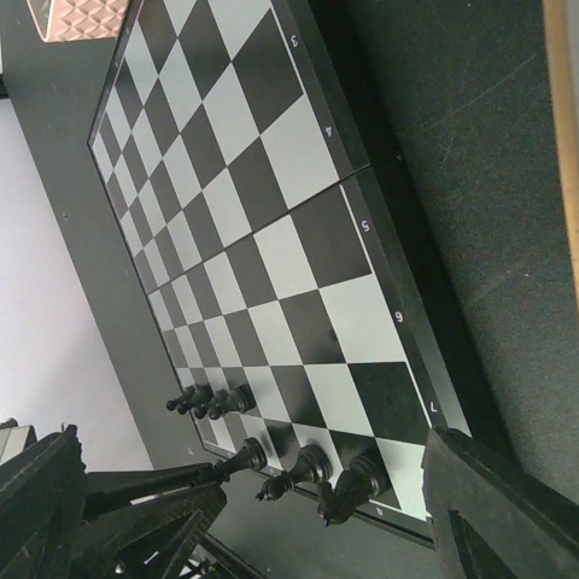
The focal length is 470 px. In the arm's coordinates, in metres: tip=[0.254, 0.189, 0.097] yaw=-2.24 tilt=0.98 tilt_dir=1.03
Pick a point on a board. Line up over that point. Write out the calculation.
Board: pixel (257, 217)
Spot straight below the gripper: (508, 310)
Offset right in the picture ≈ -0.104 m
Offset up in the picture ≈ -0.003 m
Picture right, in the arm's axes = (cos(yaw), sin(yaw)) = (cos(-2.24), sin(-2.24)) = (-0.620, -0.784)
Picture up, in the arm's axes = (-sin(yaw), cos(yaw)) = (0.784, -0.620)
Move = offset right × picture right + offset up × picture up = -0.104 × (-0.620, -0.784) + (-0.003) × (0.784, -0.620) = (0.062, 0.083) m
New position = tip + move = (0.254, 0.189) + (0.062, 0.083) = (0.316, 0.272) m
Distance to move = √(0.062² + 0.083²) = 0.104 m
Lined up before moving (within 0.02 m)? 0.104 ≥ 0.02, so no
